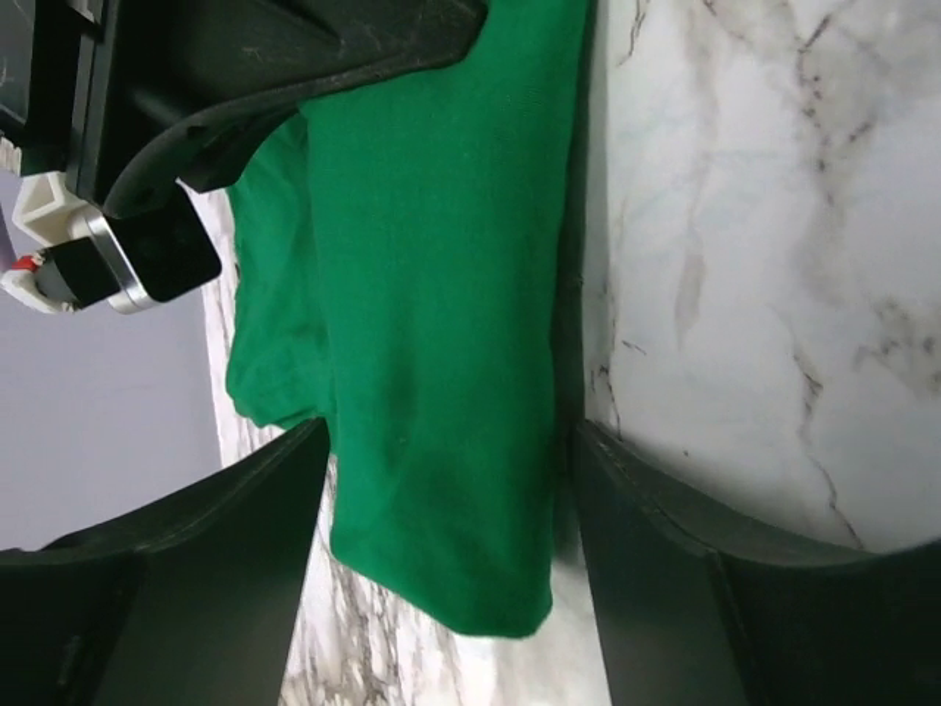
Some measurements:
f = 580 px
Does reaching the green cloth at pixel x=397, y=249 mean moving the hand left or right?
Left

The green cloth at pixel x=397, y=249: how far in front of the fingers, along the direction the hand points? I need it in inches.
1.3 inches

